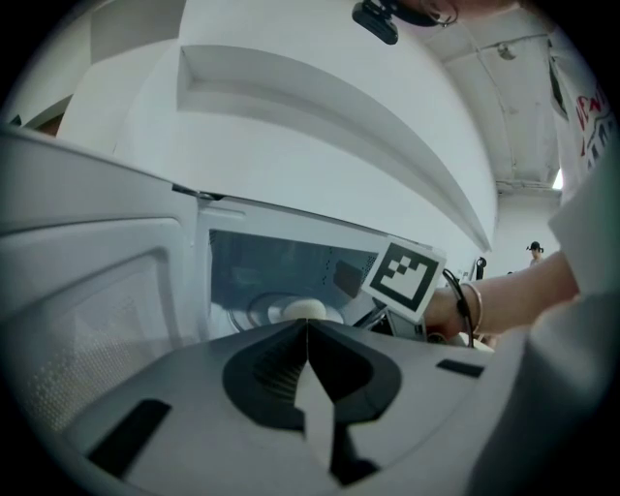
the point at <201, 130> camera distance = 31.6 cm.
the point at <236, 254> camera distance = 36.1 cm.
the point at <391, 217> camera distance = 66.0 cm.
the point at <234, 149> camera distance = 37.3 cm.
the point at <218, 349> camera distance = 5.6 cm.
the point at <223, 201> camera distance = 12.3 cm.
